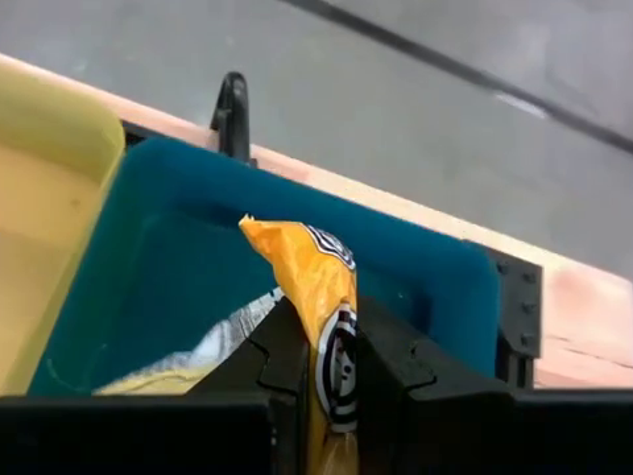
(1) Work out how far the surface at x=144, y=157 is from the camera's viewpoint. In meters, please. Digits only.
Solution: 0.177
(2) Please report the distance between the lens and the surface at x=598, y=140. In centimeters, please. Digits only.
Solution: 180.7
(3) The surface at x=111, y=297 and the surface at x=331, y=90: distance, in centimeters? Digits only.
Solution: 131.9
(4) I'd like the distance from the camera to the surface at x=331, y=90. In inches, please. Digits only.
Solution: 55.6
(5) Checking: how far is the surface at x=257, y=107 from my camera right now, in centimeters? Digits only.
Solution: 129.3
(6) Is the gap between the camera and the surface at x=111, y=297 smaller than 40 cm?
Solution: yes
